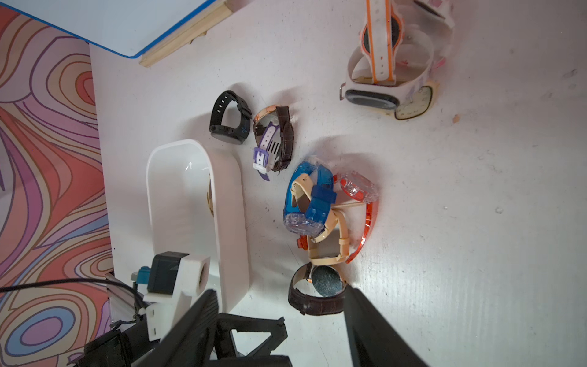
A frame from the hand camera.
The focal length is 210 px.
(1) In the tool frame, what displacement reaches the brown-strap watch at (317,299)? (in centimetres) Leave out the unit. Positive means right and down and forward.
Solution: 3.2, 10.8, 7.8
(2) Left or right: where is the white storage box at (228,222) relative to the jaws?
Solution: left
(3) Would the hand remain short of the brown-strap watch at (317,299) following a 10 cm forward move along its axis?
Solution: Nope
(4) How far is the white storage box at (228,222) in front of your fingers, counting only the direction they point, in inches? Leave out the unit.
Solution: 6.3
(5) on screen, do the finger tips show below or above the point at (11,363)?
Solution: Above
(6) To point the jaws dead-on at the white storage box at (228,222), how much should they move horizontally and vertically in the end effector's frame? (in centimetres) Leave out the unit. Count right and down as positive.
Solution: -7.8, 7.8
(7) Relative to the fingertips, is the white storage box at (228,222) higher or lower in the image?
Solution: Higher
